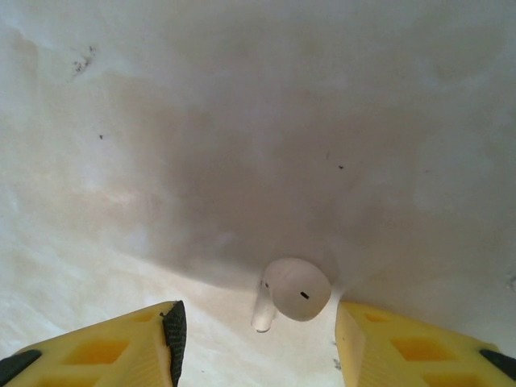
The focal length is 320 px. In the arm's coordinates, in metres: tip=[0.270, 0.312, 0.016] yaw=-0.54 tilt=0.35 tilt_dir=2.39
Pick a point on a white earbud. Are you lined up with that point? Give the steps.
White earbud: at (294, 288)
Where the gripper would land: (267, 303)
Gap right in the picture ≈ 0.009 m
Gap up in the picture ≈ 0.011 m
Picture right, in the arm's axes = (cos(yaw), sin(yaw)) = (cos(-0.54), sin(-0.54)) = (0.858, -0.514)
Picture up, in the arm's axes = (-sin(yaw), cos(yaw)) = (0.514, 0.858)
Move = gap right * picture right + gap up * picture up = 0.009 * (0.858, -0.514) + 0.011 * (0.514, 0.858) = (0.013, 0.005) m
Target = tip + move = (0.270, 0.312) + (0.013, 0.005) = (0.283, 0.317) m
Length of the move = sqrt(0.013^2 + 0.005^2) = 0.014 m
Lined up (within 0.02 m)? 0.014 < 0.02, so yes
